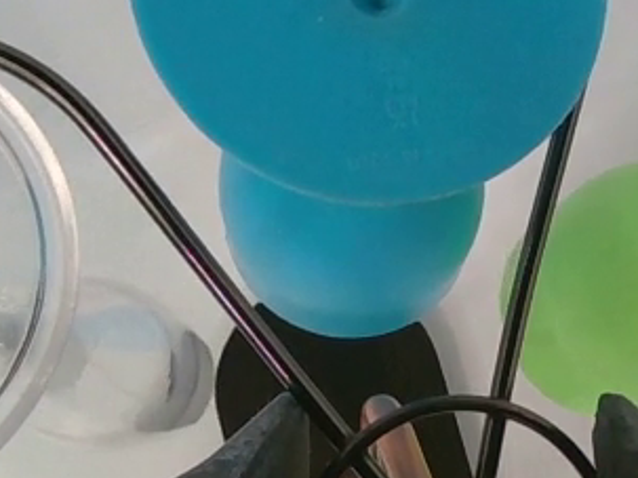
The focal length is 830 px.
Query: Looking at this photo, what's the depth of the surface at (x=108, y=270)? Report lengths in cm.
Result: approx. 47.2 centimetres
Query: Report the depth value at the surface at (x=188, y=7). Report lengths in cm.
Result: approx. 13.5 centimetres
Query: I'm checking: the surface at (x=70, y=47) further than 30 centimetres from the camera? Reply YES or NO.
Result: YES
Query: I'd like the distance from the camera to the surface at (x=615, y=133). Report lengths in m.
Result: approx. 0.494 metres
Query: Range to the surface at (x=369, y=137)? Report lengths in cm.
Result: approx. 13.0 centimetres
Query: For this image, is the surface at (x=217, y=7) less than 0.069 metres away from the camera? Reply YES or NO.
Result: NO
